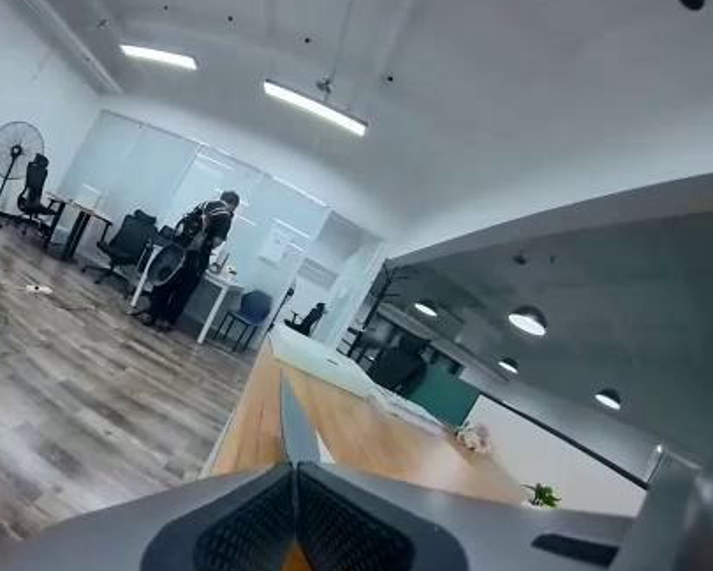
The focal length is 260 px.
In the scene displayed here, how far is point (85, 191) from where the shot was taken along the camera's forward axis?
2125mm

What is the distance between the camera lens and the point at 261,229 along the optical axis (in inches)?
141.03

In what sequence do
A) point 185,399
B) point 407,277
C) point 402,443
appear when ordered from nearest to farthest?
point 402,443 → point 185,399 → point 407,277

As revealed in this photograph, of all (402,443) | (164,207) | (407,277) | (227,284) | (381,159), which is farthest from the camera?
(407,277)

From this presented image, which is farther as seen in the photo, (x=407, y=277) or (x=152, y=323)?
(x=407, y=277)

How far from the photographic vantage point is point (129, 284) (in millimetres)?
2718

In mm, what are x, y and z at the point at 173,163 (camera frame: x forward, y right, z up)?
(3239, -2553, 1934)

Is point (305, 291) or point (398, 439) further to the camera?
point (305, 291)

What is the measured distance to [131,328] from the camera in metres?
1.773

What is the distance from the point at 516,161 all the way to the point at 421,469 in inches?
102.13

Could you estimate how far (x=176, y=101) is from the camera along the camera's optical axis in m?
3.221

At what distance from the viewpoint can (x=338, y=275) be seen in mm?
4220

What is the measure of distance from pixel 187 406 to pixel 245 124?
3911mm

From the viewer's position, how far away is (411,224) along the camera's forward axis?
13.497 feet

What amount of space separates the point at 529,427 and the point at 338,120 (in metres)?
3.060

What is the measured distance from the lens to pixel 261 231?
358.1 centimetres

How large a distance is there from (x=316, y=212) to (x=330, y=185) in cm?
43.9

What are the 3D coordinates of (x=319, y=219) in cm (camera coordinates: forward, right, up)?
(386.6, -51.3, 96.7)

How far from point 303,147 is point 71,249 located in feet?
11.763

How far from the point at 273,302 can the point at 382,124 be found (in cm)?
288.2

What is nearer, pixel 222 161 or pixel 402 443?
pixel 402 443

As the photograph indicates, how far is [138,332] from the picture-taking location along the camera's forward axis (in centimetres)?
180.6

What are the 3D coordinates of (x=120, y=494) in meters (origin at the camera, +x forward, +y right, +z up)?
(0.510, -0.799, -0.721)
